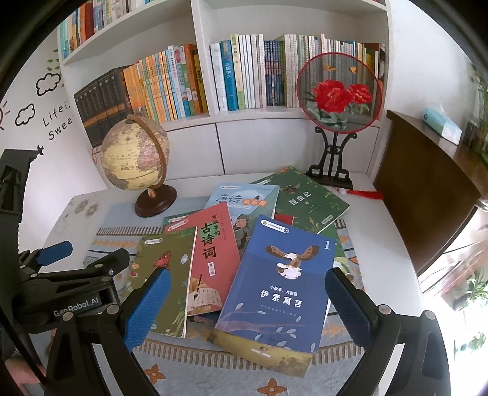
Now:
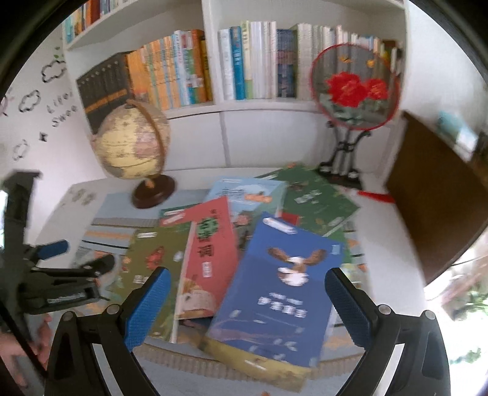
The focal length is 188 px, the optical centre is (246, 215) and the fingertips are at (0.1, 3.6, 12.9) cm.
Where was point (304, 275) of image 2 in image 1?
[300, 269]
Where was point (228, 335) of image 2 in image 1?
[234, 326]
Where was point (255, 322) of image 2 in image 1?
[258, 313]
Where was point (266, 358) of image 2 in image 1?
[270, 345]
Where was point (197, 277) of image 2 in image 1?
[203, 276]
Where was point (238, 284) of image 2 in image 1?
[241, 280]
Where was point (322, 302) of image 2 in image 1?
[318, 293]
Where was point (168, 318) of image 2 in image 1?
[179, 315]
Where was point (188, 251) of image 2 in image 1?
[194, 253]
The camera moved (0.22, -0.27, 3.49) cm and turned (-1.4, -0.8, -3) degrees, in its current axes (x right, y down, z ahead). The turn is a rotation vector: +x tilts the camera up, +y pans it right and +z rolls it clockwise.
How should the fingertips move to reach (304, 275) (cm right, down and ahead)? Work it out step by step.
Same point in image 1: (300, 269)
Lens distortion: small
Corrected for the turn = (300, 269) rotated by (1.4, 0.8, 3) degrees = (300, 267)
Parallax in y = 267 - 275 = -8 px, too small to triangulate
Depth ~ 28.1 cm
Right of the camera ~ 9.4 cm
Down from the camera ~ 9.6 cm
From the fingertips = (right, down, depth) - fingertips = (9.4, 9.6, 28.1) - (0.1, 3.6, 12.9) = (9.3, 6.0, 15.2) cm
Would closing now pinch that exact spot? no
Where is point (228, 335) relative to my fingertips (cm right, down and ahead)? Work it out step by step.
Same point in image 1: (234, 326)
Lens distortion: too large to triangulate
Depth ~ 22.0 cm
Right of the camera ~ -2.5 cm
Down from the camera ~ 16.4 cm
From the fingertips = (right, down, depth) - fingertips = (-2.5, 16.4, 22.0) - (0.1, 3.6, 12.9) = (-2.6, 12.8, 9.1) cm
Would closing now pinch that exact spot? no
